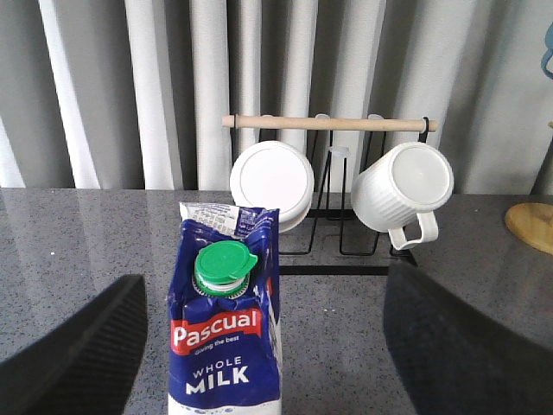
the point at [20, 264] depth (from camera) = 50.5 centimeters
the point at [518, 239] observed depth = 60.2 centimeters
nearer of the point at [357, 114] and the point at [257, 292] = The point at [257, 292]
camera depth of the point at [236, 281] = 22.4 centimeters
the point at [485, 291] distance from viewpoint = 50.5 centimeters
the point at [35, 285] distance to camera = 47.5 centimeters
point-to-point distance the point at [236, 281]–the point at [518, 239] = 52.4 centimeters
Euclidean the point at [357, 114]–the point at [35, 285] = 46.4 centimeters
